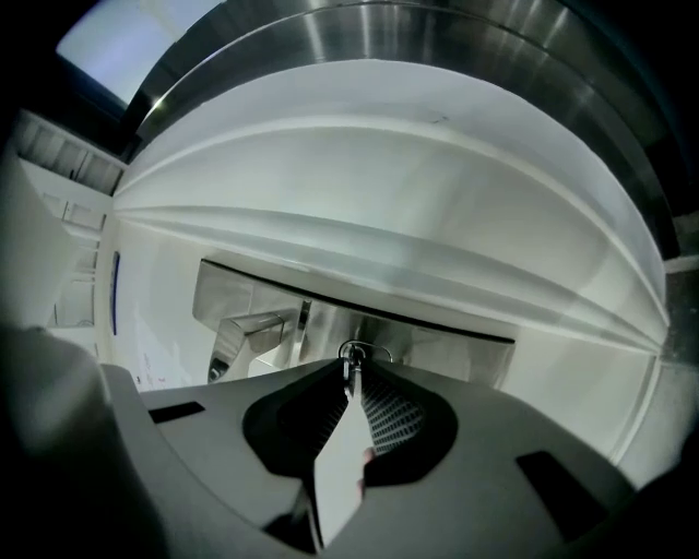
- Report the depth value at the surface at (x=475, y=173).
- 75 millimetres
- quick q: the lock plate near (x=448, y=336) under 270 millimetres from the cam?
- Yes
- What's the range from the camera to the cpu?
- Can't see any cpu
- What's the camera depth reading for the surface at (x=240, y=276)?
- 137 millimetres
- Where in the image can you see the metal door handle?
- (x=250, y=325)
